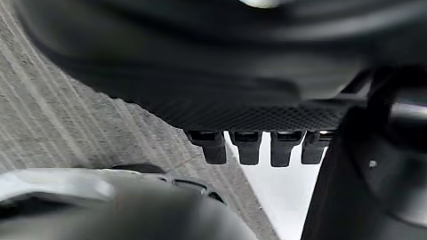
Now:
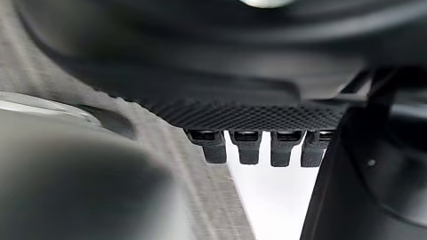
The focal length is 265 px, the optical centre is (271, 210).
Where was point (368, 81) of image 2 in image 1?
on the gripper
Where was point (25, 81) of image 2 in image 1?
[73, 150]
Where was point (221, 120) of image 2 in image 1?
on the gripper
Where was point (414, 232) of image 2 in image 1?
on the gripper
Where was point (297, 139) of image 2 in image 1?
on the gripper
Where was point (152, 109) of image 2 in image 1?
on the gripper
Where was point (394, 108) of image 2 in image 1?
on the gripper
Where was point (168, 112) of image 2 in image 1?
on the gripper
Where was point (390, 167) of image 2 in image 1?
on the gripper
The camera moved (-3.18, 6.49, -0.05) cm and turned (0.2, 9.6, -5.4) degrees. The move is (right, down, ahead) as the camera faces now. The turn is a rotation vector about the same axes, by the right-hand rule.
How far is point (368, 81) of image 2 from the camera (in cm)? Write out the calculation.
Same point in image 1: it moves with the camera, so can't triangulate
Depth ≈ 5.2 cm
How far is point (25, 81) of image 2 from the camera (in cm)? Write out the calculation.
Same point in image 1: (73, 150)
Lens distortion: too large to triangulate
Depth ≈ 43.8 cm
